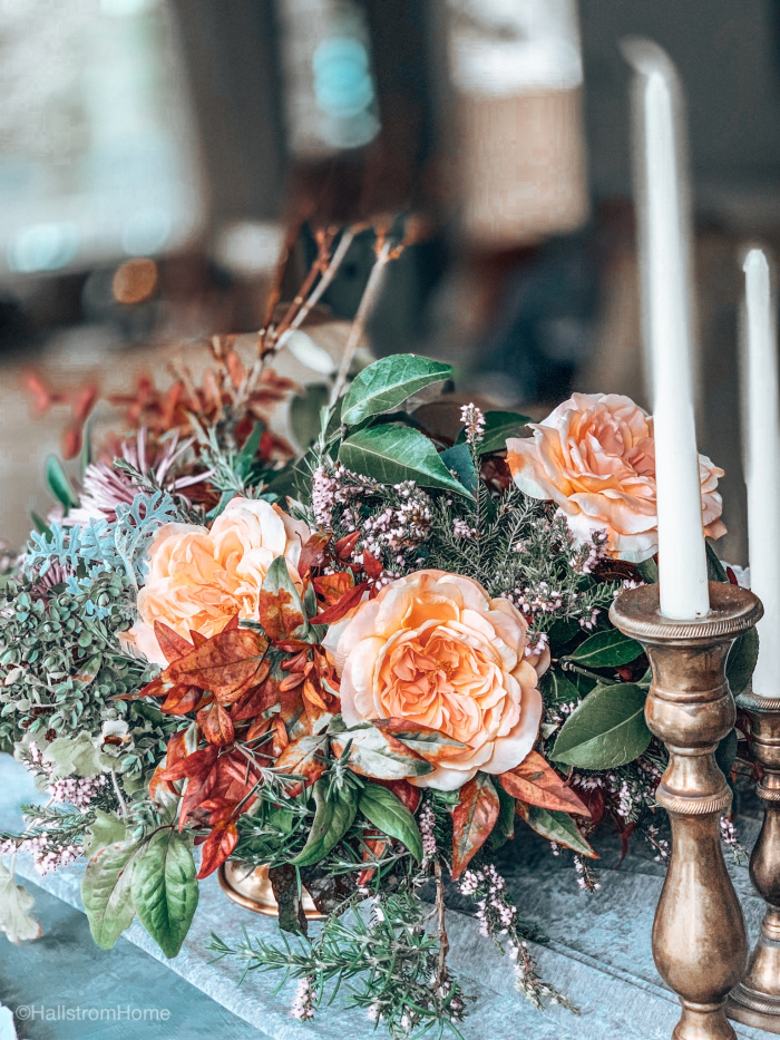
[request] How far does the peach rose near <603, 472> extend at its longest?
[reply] Approximately 10.7 cm.
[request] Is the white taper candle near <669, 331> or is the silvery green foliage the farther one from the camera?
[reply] The silvery green foliage.
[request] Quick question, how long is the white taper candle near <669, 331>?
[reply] Approximately 21.9 cm.
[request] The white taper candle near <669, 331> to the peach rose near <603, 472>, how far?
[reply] Approximately 17.0 cm.
